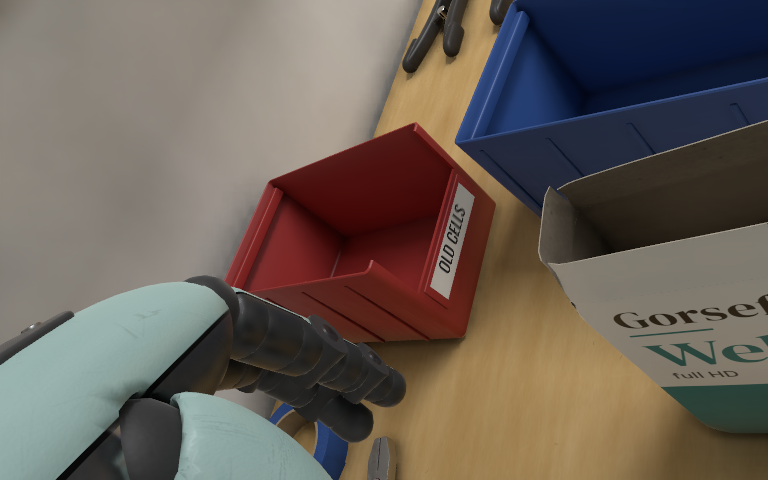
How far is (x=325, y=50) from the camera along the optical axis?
82.4cm

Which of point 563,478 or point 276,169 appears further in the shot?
point 276,169

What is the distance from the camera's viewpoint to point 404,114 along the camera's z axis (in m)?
0.815

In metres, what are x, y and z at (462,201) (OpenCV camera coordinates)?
(0.070, -0.034, 0.545)

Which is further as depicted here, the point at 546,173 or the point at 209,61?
the point at 209,61

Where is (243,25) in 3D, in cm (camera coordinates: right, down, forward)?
(-17.0, -26.0, 73.8)

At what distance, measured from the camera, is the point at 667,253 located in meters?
0.217

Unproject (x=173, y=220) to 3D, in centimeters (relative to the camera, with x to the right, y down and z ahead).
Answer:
(-22.1, -2.0, 63.9)

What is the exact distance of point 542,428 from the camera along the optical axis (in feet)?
1.412

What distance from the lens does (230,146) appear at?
70.0 centimetres

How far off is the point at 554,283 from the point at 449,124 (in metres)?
0.296

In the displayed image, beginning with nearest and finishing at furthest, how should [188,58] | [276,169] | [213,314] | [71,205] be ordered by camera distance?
[213,314], [71,205], [188,58], [276,169]

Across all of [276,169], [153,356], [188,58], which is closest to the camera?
[153,356]

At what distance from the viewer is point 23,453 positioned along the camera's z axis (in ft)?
0.193

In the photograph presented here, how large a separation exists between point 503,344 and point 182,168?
1.271 ft

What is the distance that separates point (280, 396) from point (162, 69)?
1.896ft

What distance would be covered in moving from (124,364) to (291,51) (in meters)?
0.756

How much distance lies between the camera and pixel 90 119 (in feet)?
1.955

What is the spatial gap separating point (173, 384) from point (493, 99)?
1.428ft

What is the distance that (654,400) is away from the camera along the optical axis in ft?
1.265

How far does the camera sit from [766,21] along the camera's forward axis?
0.436m

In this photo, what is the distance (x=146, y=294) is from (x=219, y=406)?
3.0 centimetres

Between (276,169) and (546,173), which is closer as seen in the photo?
(546,173)
